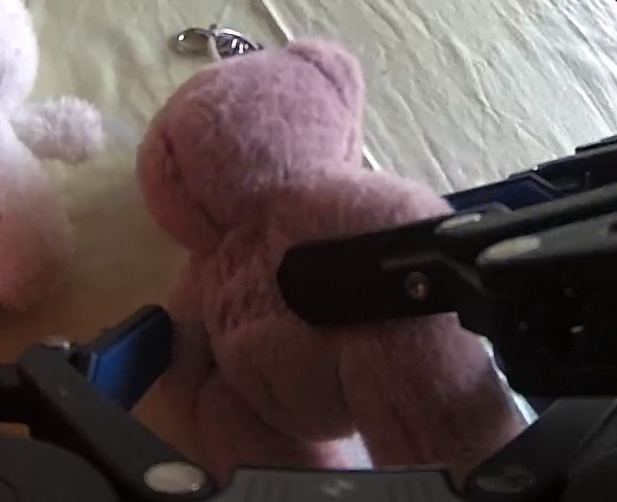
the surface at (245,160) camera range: 0.13 m
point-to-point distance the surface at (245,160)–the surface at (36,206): 0.07 m
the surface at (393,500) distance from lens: 0.06 m
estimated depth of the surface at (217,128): 0.13 m
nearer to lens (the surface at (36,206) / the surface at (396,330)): the surface at (396,330)
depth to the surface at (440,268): 0.09 m
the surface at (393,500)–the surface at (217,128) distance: 0.10 m
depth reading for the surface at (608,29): 0.26 m
